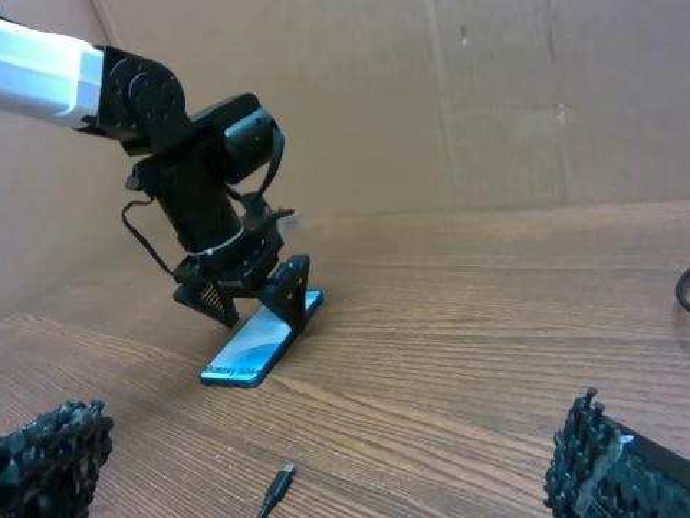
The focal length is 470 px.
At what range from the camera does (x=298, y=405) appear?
39.8 cm

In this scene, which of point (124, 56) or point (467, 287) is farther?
point (467, 287)

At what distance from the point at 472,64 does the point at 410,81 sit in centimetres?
8.8

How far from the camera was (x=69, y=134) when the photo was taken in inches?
38.41

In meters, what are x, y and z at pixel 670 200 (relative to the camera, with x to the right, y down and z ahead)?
(0.364, -0.065, 0.523)

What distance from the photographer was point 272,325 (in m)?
0.511

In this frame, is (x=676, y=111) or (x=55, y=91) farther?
(x=676, y=111)

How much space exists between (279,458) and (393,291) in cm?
23.3

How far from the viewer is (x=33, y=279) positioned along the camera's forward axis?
92.8cm

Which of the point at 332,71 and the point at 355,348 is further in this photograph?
the point at 332,71

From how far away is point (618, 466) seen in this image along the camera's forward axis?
0.253 feet

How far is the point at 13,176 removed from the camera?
89.4 cm

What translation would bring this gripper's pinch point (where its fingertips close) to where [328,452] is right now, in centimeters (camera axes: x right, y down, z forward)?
(-1.0, 10.7, 24.6)

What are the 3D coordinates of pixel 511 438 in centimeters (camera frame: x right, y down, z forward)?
(10.9, 11.8, 30.8)

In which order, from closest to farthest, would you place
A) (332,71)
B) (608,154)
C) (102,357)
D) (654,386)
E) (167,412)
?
1. (654,386)
2. (167,412)
3. (608,154)
4. (102,357)
5. (332,71)

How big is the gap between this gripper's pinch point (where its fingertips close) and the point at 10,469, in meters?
0.055

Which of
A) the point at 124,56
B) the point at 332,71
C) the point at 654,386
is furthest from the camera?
the point at 332,71

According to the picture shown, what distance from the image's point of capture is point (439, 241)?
0.605 m

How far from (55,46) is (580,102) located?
0.519 metres

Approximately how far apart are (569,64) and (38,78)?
1.696ft

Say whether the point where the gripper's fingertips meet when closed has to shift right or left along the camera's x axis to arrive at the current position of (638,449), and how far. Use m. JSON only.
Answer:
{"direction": "right", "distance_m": 0.048}

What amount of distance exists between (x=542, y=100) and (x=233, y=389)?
47.7cm

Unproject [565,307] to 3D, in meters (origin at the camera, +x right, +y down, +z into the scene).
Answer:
(0.194, 0.042, 0.412)

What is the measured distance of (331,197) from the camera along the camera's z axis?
0.806 meters

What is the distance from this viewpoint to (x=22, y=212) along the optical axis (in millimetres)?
909

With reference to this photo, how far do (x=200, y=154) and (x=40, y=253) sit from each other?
2.460ft

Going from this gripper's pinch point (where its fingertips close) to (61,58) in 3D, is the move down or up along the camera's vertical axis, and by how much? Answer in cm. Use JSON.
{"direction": "up", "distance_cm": 17.1}
